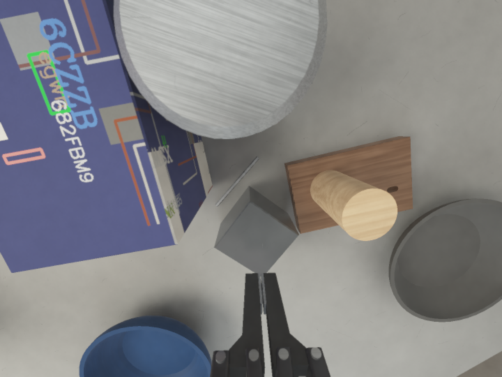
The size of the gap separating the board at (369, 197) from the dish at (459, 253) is 0.3 inches.
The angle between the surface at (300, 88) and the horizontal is 44°.
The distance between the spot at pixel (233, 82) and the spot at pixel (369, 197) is 4.0 inches.
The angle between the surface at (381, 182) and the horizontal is 0°.
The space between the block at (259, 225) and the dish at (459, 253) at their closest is 3.9 inches.
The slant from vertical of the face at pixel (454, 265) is 90°.
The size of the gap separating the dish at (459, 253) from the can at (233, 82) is 6.2 inches.
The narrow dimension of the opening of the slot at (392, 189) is 0.2 inches.
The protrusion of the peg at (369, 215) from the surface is 2.5 inches.
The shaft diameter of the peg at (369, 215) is 1.3 inches.
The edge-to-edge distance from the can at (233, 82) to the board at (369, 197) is 1.5 inches.
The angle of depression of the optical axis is 75°.
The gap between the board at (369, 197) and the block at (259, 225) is 0.2 inches.
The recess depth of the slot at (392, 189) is 0.2 inches.
